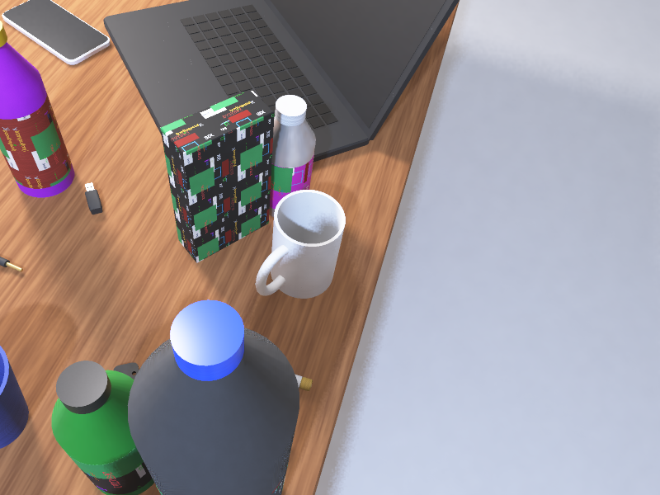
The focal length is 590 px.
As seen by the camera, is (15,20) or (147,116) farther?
(15,20)

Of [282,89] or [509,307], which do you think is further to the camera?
[509,307]

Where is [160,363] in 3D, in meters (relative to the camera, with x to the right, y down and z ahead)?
(-0.080, 0.054, 0.278)

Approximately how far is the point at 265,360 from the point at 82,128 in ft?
1.780

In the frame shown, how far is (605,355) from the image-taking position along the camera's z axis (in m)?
1.383

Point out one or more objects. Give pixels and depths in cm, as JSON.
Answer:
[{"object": "laptop", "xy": [280, 58], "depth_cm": 81.1}, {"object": "box", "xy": [220, 172], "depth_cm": 54.0}, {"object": "bottle", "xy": [99, 428], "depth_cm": 38.0}, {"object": "phone", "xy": [57, 30], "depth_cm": 79.7}]

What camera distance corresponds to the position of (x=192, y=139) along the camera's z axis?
1.633 feet

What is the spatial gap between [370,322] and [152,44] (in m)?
0.793

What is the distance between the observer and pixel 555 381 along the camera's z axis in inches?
52.36

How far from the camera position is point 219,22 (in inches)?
33.07

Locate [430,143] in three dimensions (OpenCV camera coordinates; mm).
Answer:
(292, -301, 1718)

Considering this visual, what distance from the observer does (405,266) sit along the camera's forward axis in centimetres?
146.1

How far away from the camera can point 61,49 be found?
2.547ft

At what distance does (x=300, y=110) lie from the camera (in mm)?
567

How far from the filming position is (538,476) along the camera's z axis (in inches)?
47.39

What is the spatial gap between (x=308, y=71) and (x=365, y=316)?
1.219 feet

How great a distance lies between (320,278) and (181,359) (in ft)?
1.172

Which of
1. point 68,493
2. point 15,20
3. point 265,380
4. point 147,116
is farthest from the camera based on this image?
point 15,20
